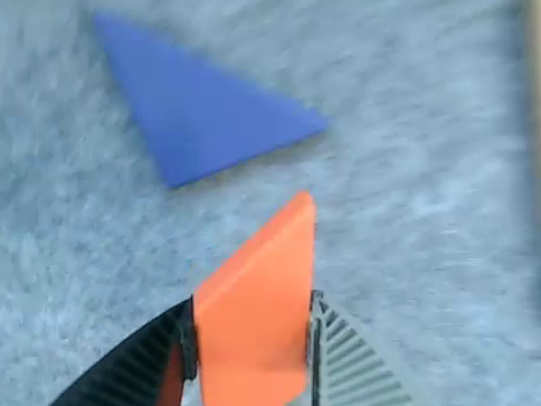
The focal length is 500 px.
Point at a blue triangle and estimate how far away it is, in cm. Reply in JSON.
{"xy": [205, 120], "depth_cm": 12.9}
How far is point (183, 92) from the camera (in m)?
0.127
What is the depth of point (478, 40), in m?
0.128
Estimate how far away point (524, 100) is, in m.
0.134
